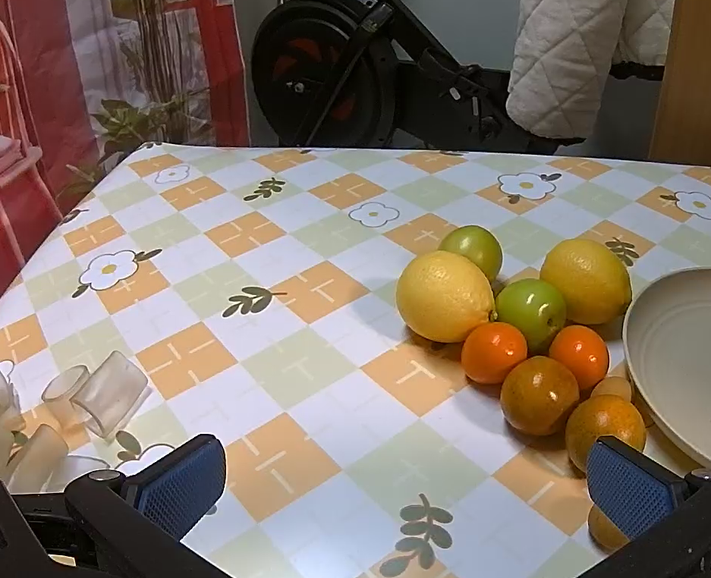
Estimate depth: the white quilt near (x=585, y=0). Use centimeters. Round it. 74 centimeters
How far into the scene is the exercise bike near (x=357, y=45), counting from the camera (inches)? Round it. 48 inches
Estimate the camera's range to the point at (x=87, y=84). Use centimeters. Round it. 89 centimeters
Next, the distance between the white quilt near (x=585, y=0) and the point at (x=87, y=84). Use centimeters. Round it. 85 centimeters
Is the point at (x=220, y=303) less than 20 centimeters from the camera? No
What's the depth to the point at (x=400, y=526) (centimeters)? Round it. 27 centimeters
